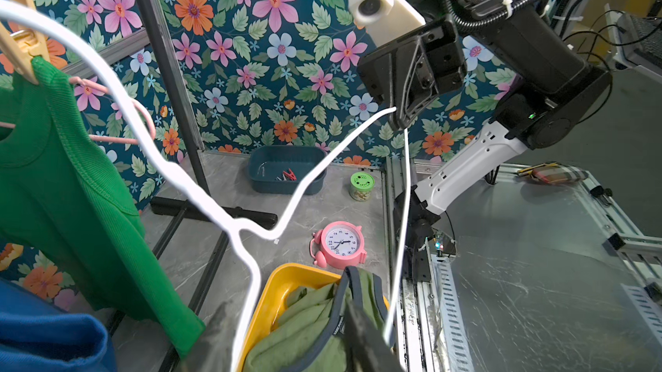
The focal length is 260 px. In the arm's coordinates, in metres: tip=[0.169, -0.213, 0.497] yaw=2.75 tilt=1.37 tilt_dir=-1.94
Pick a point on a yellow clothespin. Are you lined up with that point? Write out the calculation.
Yellow clothespin: pixel (21, 45)
Going straight down, the gripper lands: below the picture
Error right in the picture: about -0.175 m
Error up in the picture: about 0.138 m
Picture right, in the arm's axes = (cos(yaw), sin(yaw)) = (cos(2.75), sin(2.75)) = (-0.924, 0.382)
Picture up, in the arm's axes = (-sin(yaw), cos(yaw)) = (-0.382, -0.924)
Move = error right * picture right + error up * picture up = -0.175 * (-0.924, 0.382) + 0.138 * (-0.382, -0.924) = (0.109, -0.194) m
Goal = tip + move = (0.169, -0.213) + (0.109, -0.194) = (0.278, -0.407) m
Distance to move = sqrt(0.109^2 + (-0.194)^2) = 0.223 m
Lined up (within 0.02 m)? 0.223 >= 0.02, so no
